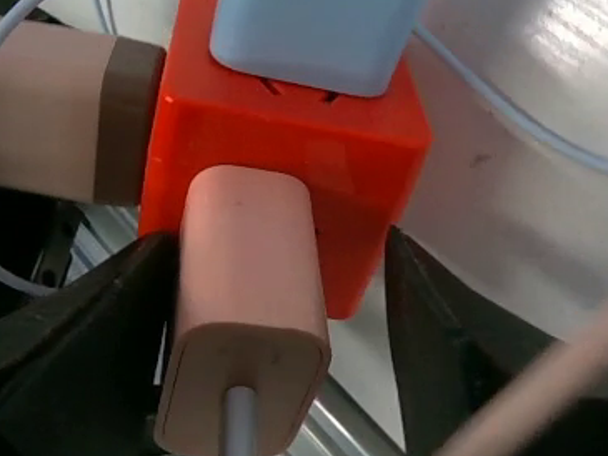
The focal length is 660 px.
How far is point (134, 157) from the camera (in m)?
0.163
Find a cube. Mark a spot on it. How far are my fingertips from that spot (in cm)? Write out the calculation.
Where the fingertips would meet: pixel (274, 246), depth: about 14.9 cm
Cube: pixel (327, 143), depth: about 13.2 cm
Ahead = object depth - fingertip depth = 13.2 - 14.9 = -1.7 cm
Right of the fingertips: about 1.1 cm
Down from the fingertips: about -2.3 cm
Total distance = sqrt(ahead^2 + right^2 + down^2) = sqrt((-1.7)^2 + 1.1^2 + (-2.3)^2) = 3.1 cm
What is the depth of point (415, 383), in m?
0.109
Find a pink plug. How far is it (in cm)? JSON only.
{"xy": [247, 302], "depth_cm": 11.1}
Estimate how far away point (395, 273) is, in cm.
13.0
